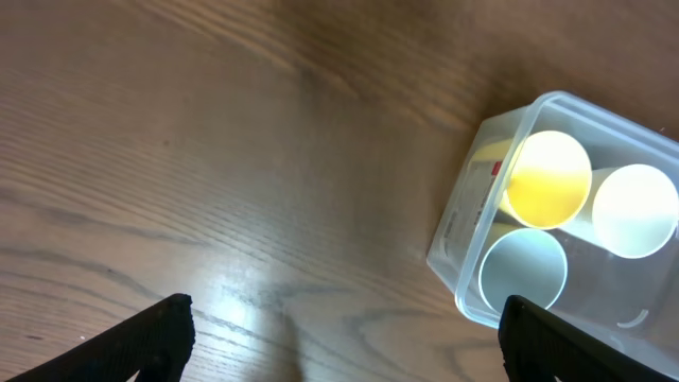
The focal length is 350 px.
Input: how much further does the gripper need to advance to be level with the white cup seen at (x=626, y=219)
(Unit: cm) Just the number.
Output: 17.2
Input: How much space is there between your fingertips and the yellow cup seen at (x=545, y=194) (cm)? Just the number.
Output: 26.5
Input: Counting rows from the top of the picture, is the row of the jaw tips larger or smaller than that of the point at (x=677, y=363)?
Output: smaller
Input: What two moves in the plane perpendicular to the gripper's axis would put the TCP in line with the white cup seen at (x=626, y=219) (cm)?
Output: 23.5 right; 7.1 down
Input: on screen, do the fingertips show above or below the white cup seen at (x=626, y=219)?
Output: below
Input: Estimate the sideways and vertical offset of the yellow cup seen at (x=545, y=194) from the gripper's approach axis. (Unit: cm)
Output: 17.4 right; 5.8 down
